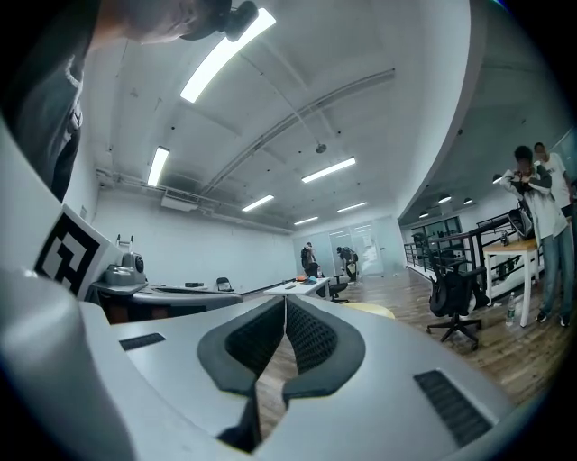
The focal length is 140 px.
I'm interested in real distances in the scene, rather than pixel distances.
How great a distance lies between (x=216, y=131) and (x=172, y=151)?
112.4cm

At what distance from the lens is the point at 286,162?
352.2 centimetres

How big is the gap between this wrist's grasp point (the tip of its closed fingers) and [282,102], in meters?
2.672

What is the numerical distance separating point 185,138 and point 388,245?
24.047 feet

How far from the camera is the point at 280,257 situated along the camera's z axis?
267.85 inches

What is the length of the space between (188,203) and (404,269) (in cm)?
784.9

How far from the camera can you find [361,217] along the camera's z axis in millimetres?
5757

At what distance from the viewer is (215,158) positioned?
264.5 centimetres

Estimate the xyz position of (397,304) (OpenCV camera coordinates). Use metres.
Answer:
(2.022, 1.397, 1.921)

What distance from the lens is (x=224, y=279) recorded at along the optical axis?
420.5cm

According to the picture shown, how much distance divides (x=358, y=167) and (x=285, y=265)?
547.1cm

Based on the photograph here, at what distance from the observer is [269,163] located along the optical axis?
3.461 metres

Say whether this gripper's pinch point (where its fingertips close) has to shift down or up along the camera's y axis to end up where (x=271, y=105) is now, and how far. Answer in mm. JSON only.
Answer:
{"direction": "up", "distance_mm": 2077}

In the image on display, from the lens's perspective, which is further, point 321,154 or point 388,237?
point 388,237

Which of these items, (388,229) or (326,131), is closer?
(326,131)

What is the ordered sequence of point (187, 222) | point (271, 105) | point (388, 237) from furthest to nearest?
point (388, 237) > point (187, 222) > point (271, 105)

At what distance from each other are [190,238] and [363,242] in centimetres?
664.9

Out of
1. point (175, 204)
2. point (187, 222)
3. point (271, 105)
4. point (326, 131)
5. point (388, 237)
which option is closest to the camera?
point (271, 105)

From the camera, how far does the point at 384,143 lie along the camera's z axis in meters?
2.826

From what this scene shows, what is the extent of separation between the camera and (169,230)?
325.5cm

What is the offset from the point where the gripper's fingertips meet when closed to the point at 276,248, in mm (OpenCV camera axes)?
(-536, 898, 6651)

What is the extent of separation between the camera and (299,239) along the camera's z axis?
7.343m

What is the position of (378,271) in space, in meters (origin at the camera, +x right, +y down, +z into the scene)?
(3.850, 1.799, 5.031)

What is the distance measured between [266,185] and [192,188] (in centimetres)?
235.0

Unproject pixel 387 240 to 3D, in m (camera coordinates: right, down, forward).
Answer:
(4.250, 0.502, 5.049)

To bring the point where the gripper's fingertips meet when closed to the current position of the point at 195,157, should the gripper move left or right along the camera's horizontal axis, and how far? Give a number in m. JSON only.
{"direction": "left", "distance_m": 2.021}

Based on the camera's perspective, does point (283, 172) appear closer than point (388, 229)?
Yes
